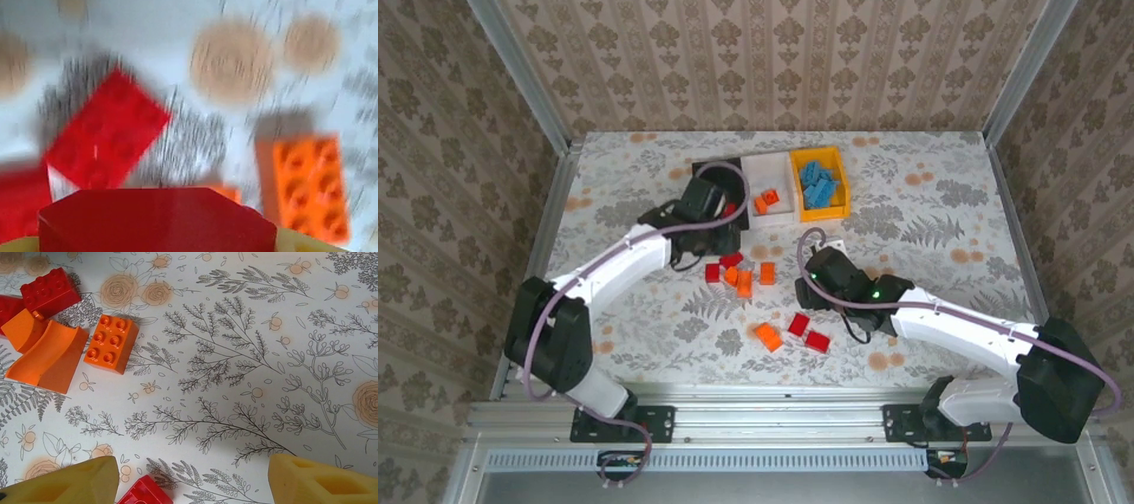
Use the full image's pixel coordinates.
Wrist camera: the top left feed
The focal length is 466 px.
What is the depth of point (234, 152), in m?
0.215
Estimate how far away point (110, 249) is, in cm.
7.8
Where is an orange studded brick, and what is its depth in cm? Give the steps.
Location: (309, 186)
Edge pixels: (260, 196), (345, 186)
Span in pixels = √((345 − 260)² + (196 − 186)²) = 86 px
Actual span ≈ 3.6 cm
Distance = focal length × actual span / span in pixels = 466 × 3.6 / 86 = 19.5 cm
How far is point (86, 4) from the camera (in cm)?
20.5
